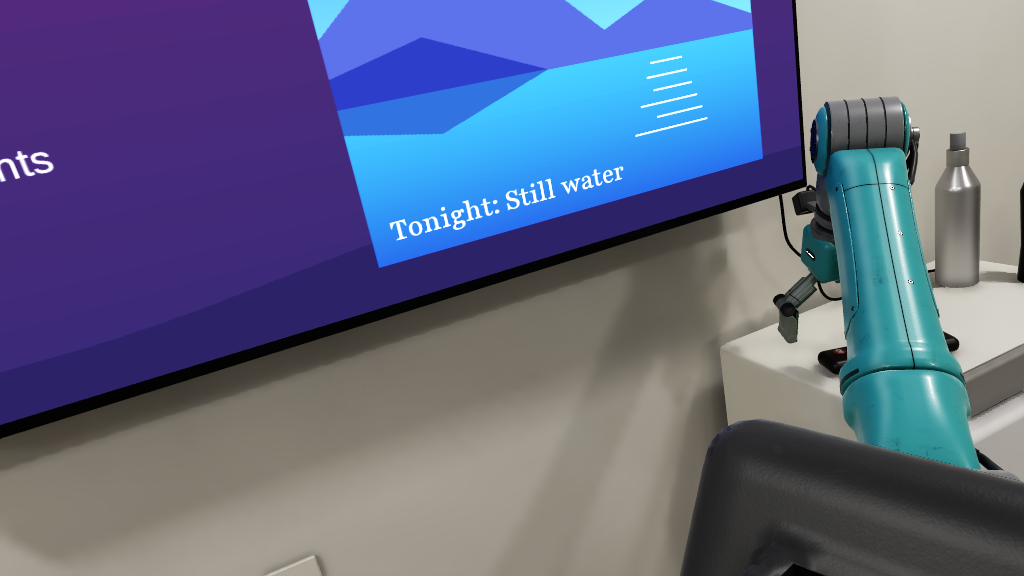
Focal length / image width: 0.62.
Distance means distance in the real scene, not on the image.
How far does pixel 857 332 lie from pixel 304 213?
0.465m

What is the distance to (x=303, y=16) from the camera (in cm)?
54.1

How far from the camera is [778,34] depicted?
0.734m

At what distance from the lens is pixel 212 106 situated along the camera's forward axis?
528 mm

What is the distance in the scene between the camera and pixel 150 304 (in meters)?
0.539

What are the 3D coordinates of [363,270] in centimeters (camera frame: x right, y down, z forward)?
(-13.9, -1.6, 60.3)

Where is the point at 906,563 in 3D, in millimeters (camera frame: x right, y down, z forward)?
(88, 61, 144)

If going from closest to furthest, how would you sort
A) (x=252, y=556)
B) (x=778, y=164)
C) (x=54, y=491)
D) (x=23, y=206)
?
(x=23, y=206), (x=54, y=491), (x=252, y=556), (x=778, y=164)

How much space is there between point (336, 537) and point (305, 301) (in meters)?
0.318

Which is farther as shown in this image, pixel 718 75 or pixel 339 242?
pixel 718 75

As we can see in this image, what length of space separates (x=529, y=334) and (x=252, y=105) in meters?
0.406

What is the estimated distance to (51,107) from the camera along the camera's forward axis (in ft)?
1.597

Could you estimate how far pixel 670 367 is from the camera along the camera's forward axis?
0.888 meters

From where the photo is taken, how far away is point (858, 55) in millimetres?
908

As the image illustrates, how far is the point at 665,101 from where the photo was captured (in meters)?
0.694

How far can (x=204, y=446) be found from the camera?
668 millimetres

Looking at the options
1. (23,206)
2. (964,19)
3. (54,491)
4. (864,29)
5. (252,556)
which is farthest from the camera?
(964,19)

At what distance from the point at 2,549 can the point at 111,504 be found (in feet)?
0.316

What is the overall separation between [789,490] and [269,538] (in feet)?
2.246

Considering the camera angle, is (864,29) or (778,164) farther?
(864,29)

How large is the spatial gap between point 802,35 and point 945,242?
347 millimetres

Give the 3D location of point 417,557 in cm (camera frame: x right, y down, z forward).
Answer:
(-11.6, 33.1, 79.2)

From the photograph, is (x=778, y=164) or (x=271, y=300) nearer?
(x=271, y=300)
